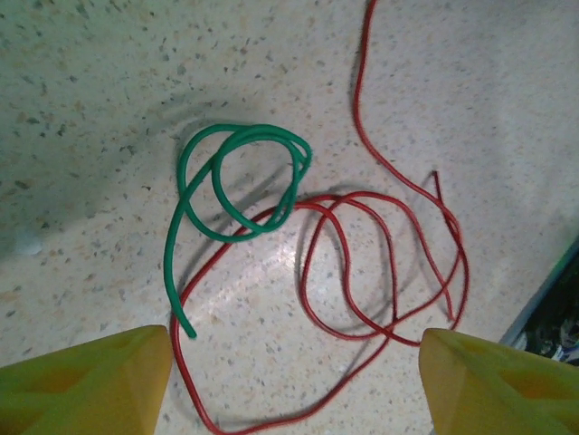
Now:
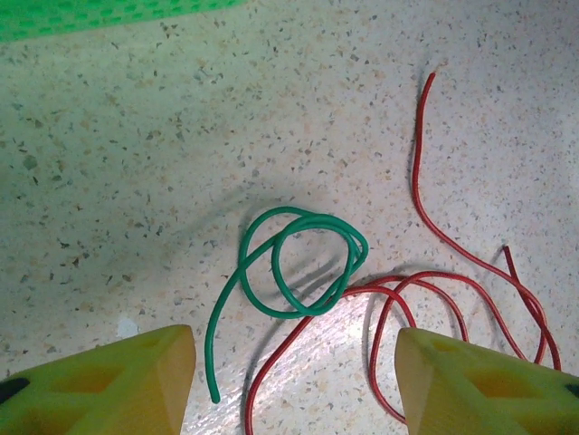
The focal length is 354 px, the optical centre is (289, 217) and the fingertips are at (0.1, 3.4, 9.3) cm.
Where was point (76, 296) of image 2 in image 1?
out of view
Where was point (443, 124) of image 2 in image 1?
[390, 38]
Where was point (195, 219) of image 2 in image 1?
[108, 120]
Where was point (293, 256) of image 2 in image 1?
[225, 169]
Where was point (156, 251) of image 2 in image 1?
[58, 154]
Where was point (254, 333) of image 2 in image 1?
[181, 249]
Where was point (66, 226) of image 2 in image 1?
out of view
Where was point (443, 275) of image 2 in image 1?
[376, 196]
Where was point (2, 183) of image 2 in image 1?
out of view
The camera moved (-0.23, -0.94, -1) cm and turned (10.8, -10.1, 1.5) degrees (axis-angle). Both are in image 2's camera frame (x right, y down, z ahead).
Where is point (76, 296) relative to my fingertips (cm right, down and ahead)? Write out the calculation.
Match in image 1: out of view, so can't triangulate
Estimated depth ≈ 13.1 cm
Right of the camera = (x − centre x) × depth ÷ focal length = (76 − 289) × 13.1 ÷ 354 = -7.9 cm
Down from the camera = (y − centre y) × depth ÷ focal length = (296 − 217) × 13.1 ÷ 354 = 2.9 cm
Offset = (right, down, depth) − fingertips = (-7.9, 2.9, 13.1) − (0.1, 3.4, 9.3) = (-8.0, -0.5, 3.8) cm
Between the fingers? no
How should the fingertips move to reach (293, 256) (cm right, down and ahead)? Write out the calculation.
Match in image 1: (225, 169)
Lens distortion: small
Corrected for the turn = (225, 169) rotated by (-10.8, 10.1, -1.5) degrees = (288, 237)
Disparity in y = 237 − 256 = -19 px
Pixels from centre = 237 − 217 = 20 px
Depth = (focal length × move down − pixels from centre × move ahead) ÷ disparity = (354 × (-0.94) − 20 × (-1)) ÷ (-19) = (-332.76 − (-20)) ÷ (-19) = -312.76 ÷ (-19) = 16.5 cm
Right of the camera = (x − centre x) × depth ÷ focal length = (293 − 289) × 16.5 ÷ 354 = 0.2 cm
Down from the camera = (y − centre y) × depth ÷ focal length = (256 − 217) × 16.5 ÷ 354 = 1.8 cm
Offset = (right, down, depth) − fingertips = (0.2, 1.8, 16.5) − (0.1, 3.4, 9.3) = (0.1, -1.6, 7.2) cm
Between the fingers? no
